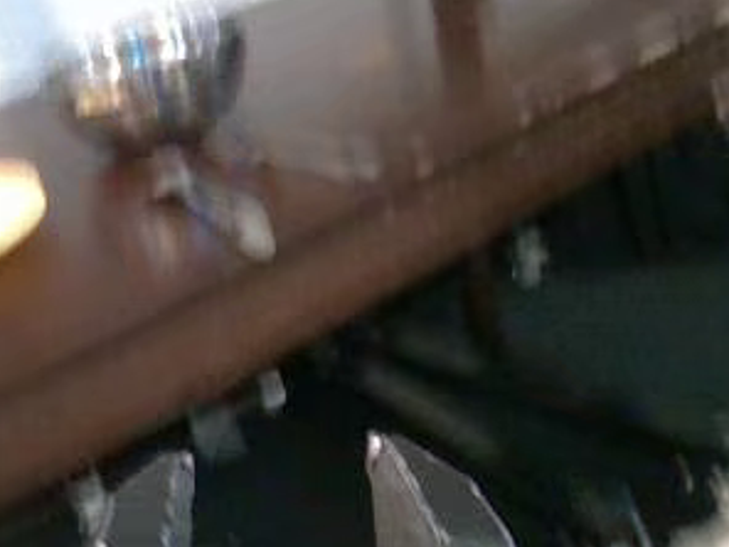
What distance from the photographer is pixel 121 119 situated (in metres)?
0.69

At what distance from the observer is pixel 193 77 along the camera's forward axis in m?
0.70

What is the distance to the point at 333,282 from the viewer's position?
0.56 m

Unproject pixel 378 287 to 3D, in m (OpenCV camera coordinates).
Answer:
(0.006, 0.008, 0.575)

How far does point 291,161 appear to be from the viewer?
631 mm

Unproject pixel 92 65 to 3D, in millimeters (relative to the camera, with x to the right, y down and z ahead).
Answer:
(-208, -159, 762)

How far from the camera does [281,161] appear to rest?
63.4 centimetres

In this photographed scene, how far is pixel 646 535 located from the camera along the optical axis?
1.04m

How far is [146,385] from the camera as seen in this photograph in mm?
494

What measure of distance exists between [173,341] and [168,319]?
0.040ft

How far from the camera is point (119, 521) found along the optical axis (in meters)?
0.09

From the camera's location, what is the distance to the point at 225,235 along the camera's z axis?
1.780ft

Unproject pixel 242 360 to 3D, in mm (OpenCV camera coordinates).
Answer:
(-65, 46, 528)
